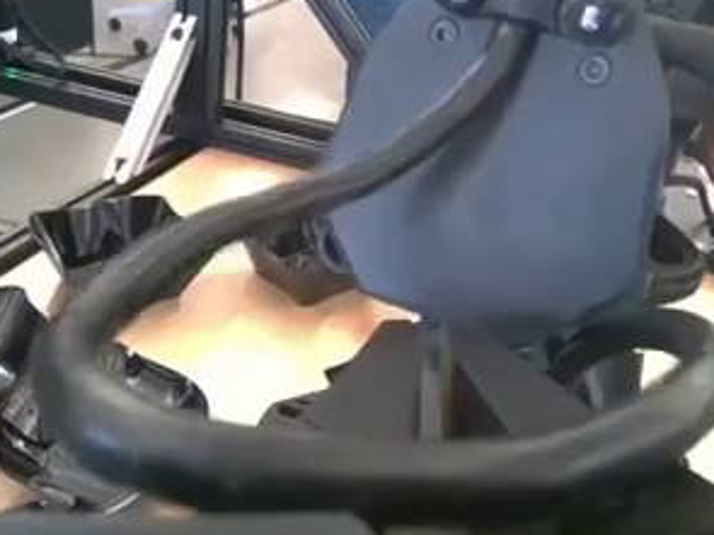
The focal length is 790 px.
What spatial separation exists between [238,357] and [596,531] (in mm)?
371

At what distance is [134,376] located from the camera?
0.357 m

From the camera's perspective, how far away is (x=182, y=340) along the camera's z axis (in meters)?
0.426

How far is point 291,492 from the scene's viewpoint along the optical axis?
0.063 meters

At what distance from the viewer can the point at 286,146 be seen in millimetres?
649

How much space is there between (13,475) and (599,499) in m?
0.298

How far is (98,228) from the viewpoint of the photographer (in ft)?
1.565

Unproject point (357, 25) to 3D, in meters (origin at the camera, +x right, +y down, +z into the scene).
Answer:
(0.000, -0.184, 0.588)

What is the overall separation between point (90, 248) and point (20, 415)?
17.2 cm

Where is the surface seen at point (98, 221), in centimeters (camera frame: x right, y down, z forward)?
(-15.9, -2.9, 47.8)

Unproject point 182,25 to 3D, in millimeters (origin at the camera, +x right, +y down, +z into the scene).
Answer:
(-139, -194, 618)

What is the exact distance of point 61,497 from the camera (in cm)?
30.2

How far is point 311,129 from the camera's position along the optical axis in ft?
2.235

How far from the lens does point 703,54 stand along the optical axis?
0.664ft

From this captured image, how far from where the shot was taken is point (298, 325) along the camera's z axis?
45.4 centimetres
